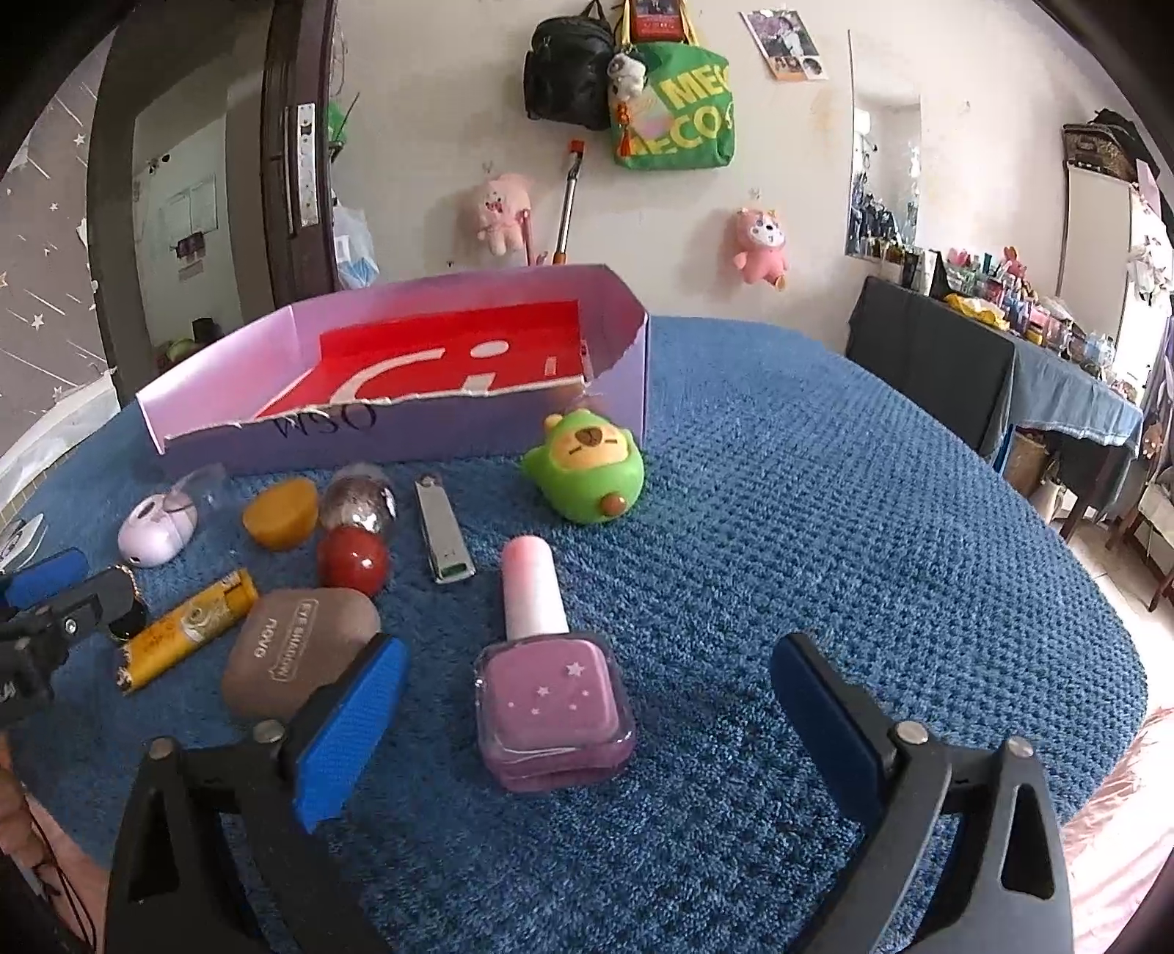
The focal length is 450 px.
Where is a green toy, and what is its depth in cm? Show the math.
Location: (588, 465)
Opposite edges: (541, 446), (638, 495)
Size in the image = √((638 - 541)² + (495 - 446)²) = 109 px
Real size ≈ 4.1 cm
Depth = focal length · real size / size in the image = 450 · 4.1 / 109 = 16.9 cm
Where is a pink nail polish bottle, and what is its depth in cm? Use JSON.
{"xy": [556, 723], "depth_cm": 8.9}
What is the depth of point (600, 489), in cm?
15.9
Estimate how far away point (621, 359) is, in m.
0.187
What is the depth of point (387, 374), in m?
0.325
